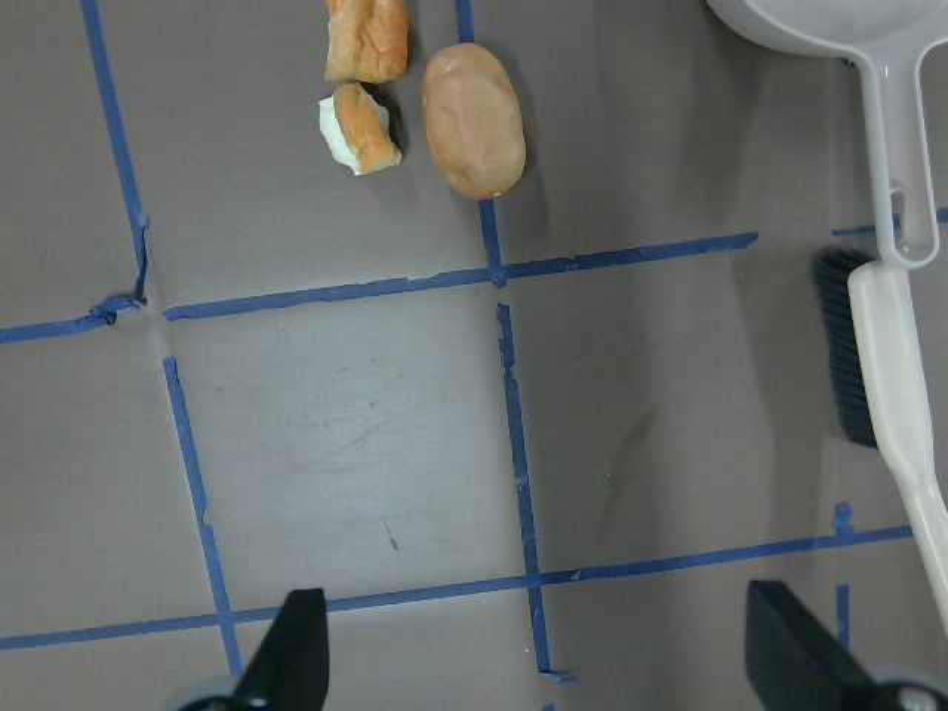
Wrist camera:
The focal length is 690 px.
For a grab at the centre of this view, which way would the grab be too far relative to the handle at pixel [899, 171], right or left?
left
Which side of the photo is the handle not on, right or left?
left
